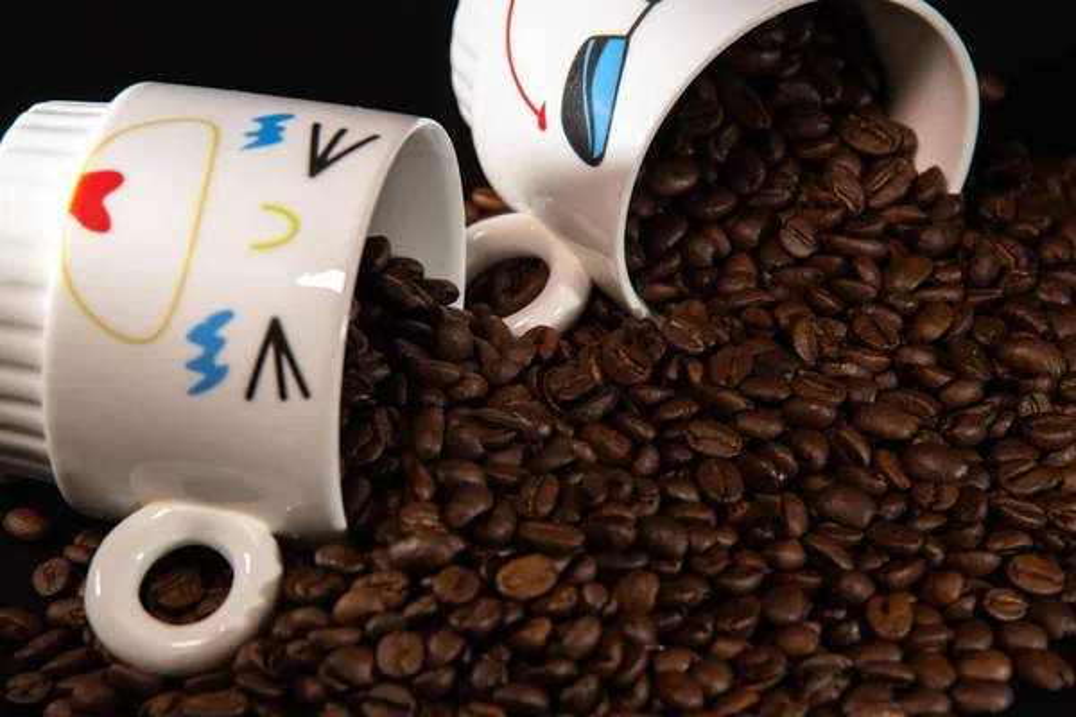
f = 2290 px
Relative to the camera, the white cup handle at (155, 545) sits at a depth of 43.6 centimeters.
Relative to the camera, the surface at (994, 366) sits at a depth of 49.1 centimeters.
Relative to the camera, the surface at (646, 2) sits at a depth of 48.5 centimeters.
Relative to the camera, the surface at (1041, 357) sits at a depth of 48.6 centimeters.
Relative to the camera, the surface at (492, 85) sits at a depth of 50.9 centimeters.
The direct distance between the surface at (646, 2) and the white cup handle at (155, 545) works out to 15.5 centimeters.
